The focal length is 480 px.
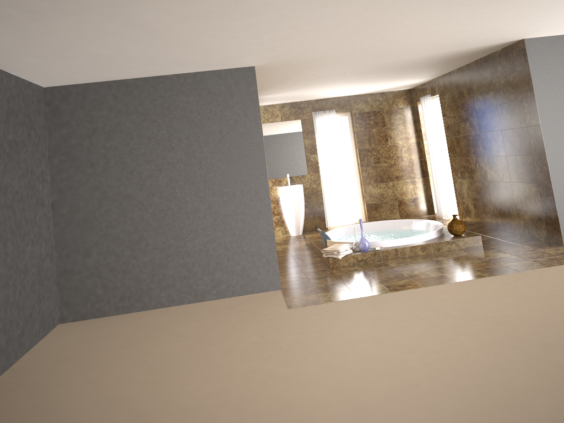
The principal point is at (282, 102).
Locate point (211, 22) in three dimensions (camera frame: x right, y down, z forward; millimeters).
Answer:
(-542, -615, 3674)

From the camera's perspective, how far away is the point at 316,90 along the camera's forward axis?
8171 millimetres

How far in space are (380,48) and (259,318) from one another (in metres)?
3.08

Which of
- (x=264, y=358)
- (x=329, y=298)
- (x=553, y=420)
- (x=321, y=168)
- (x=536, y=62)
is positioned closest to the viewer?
(x=553, y=420)

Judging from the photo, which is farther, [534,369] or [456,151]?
[456,151]

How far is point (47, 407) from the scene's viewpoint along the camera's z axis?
3.07 meters

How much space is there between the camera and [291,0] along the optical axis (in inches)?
134

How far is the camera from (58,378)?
3.53m

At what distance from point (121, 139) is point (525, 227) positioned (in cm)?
523

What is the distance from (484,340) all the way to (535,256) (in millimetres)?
2417

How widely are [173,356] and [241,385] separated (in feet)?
2.85

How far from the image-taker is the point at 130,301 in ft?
16.5

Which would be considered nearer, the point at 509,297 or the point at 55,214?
the point at 509,297

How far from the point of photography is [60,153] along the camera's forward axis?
5156 millimetres

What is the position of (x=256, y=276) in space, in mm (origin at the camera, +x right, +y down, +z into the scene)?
(-279, 1896, 5180)

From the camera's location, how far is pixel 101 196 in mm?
5140

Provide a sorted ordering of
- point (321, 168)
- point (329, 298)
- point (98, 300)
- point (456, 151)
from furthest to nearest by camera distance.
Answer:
point (321, 168) > point (456, 151) > point (98, 300) > point (329, 298)

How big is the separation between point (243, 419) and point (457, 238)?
4293 mm

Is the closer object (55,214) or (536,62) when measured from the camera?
(55,214)

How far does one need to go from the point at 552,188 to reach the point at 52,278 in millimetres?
5673

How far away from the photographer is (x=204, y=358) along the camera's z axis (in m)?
3.55

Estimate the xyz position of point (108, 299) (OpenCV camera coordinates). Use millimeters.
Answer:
(-1822, 2081, 5006)

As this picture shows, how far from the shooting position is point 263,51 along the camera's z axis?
4.84 metres
